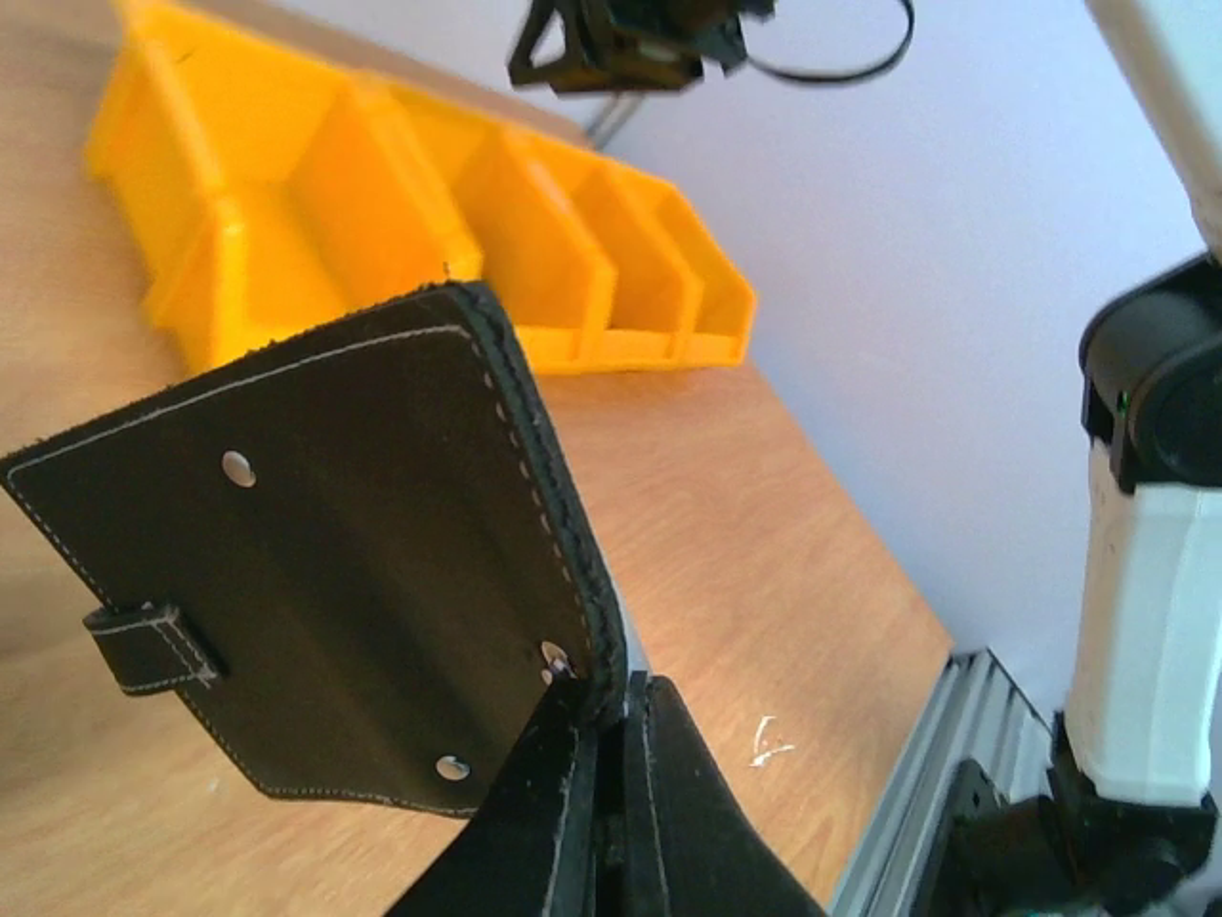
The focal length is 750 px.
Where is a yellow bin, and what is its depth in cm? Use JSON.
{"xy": [294, 190], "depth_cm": 42.3}
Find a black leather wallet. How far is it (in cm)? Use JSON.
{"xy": [329, 539], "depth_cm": 11.3}
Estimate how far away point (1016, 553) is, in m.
0.728
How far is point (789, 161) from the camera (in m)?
0.788
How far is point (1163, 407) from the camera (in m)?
0.291
